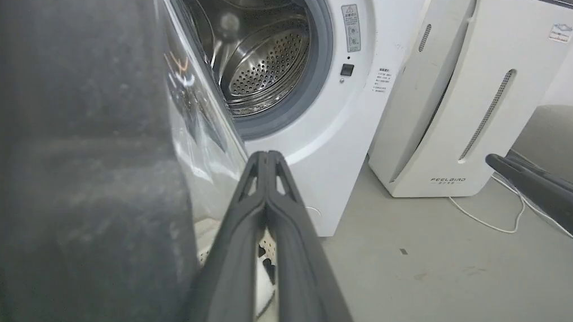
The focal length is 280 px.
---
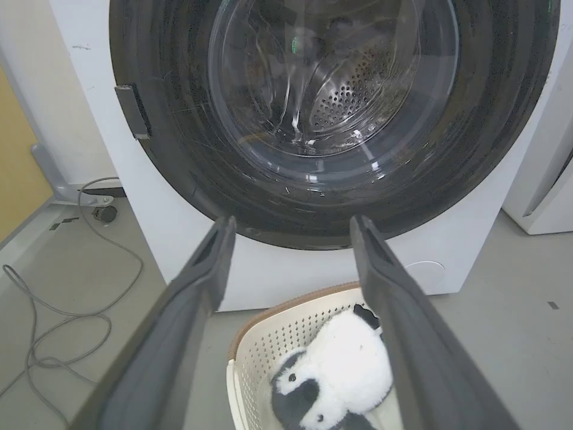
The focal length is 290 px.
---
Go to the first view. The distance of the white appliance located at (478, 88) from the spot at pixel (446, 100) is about 0.087 m.
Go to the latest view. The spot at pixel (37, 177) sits 0.909 m from the camera.
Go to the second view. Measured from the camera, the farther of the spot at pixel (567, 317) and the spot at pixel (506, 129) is the spot at pixel (567, 317).
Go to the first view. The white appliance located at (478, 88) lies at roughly 0.768 m from the camera.
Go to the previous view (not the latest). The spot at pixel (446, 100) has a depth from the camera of 0.792 m.
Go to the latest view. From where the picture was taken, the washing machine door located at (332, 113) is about 0.426 m away.
